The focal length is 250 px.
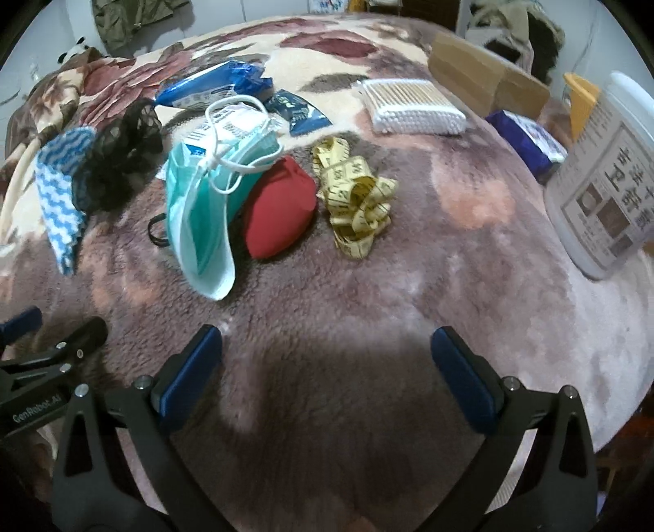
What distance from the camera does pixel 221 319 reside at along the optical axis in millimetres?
115

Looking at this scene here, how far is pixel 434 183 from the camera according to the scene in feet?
0.47

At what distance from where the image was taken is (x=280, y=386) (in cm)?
9.6

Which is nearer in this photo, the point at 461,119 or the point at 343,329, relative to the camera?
the point at 343,329

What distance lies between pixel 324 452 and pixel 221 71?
30.3 centimetres

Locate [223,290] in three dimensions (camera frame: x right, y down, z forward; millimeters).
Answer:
(-49, 15, 118)

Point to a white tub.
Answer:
(605, 176)

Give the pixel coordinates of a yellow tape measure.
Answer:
(355,196)

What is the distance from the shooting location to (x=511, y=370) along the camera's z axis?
0.09 m

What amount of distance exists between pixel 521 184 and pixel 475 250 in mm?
99

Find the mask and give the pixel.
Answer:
[200, 208]

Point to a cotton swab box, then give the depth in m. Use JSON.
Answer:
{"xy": [413, 107], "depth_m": 0.159}

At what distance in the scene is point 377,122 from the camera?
0.17m

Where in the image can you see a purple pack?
[527, 139]

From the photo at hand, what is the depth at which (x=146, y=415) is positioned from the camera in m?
0.05

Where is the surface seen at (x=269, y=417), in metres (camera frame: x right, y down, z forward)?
(-0.022, 0.065, 0.089)

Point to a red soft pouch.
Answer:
[281, 208]

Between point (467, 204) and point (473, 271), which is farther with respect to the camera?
point (467, 204)

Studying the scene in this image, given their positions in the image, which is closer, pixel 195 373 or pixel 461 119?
pixel 195 373

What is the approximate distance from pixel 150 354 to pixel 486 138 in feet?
1.01

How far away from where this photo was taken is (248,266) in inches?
5.11

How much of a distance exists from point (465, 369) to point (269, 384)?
78 mm

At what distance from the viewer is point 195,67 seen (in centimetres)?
38.8
